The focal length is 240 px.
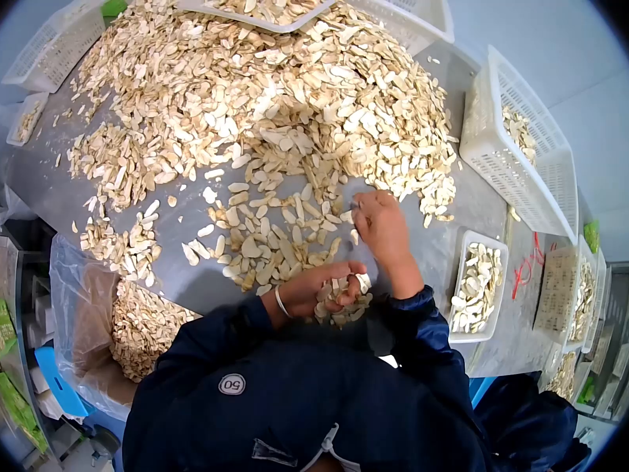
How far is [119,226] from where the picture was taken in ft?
1.209

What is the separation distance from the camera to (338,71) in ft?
1.111

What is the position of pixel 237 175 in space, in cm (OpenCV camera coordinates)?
(-14.2, -11.2, 42.1)

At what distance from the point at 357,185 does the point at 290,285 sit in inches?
9.36

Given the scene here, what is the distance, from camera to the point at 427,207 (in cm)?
48.9

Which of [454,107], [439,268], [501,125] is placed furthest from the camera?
[454,107]

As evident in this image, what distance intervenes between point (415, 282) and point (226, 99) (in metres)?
0.459

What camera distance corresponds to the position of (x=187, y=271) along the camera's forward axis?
39.1cm

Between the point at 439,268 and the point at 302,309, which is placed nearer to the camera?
the point at 302,309

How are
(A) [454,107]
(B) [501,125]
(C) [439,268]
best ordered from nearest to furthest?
(B) [501,125], (C) [439,268], (A) [454,107]

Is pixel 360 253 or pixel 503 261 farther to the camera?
pixel 503 261

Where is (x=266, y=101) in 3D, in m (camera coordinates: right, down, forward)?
(-0.081, -0.229, 0.360)

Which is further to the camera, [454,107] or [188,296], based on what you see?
[454,107]

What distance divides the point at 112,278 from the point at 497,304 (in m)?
1.169

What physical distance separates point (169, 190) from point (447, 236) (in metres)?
0.604

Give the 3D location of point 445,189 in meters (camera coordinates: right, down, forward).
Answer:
(0.309, -0.108, 0.500)

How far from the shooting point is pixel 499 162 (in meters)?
0.439

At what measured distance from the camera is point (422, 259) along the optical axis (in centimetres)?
48.8

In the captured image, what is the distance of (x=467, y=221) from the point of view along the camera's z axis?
517 mm

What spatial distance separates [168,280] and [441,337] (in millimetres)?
494

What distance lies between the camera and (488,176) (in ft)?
1.721

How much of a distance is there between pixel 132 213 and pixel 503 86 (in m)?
1.079

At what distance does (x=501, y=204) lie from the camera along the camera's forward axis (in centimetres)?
56.2
